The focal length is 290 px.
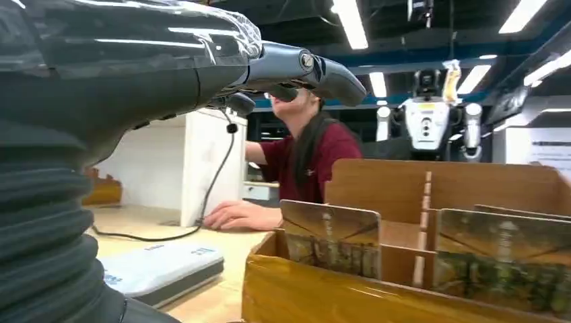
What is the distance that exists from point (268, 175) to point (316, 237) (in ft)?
3.022

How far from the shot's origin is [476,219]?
5.27 inches

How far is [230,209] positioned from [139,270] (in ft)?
1.048

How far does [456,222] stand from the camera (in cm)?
13.8

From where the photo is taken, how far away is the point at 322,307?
163 mm

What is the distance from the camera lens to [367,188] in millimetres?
308

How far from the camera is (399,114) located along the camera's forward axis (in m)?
2.021

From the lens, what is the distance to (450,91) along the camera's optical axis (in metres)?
1.914

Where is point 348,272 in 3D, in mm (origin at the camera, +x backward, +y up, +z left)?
(-169, -64, -34)

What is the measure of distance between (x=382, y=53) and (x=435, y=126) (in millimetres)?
2154

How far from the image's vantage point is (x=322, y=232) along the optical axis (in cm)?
16.3

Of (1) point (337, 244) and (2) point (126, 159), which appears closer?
(1) point (337, 244)

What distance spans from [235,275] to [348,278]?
0.211 m

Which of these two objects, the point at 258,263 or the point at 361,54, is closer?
the point at 258,263

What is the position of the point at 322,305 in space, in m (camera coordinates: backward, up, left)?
(-0.163, -0.081, -0.018)

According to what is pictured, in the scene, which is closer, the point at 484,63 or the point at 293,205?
the point at 293,205

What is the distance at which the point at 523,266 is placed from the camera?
13.2 cm

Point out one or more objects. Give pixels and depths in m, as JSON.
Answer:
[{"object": "card", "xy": [330, 237], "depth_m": 0.162}]
